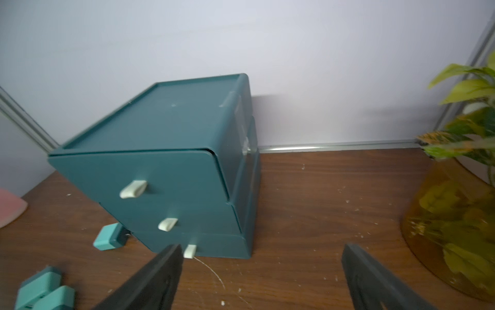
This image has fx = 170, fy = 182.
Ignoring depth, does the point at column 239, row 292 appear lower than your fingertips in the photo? yes
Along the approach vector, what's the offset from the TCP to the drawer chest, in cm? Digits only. 8.7
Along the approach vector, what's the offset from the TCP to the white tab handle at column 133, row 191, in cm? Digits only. 7.8
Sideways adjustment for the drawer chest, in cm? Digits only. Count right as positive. -8.8
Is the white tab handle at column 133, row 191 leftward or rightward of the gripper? left
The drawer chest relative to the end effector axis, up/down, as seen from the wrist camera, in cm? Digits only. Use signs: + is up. 0.6
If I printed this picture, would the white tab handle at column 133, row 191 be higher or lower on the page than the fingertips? higher
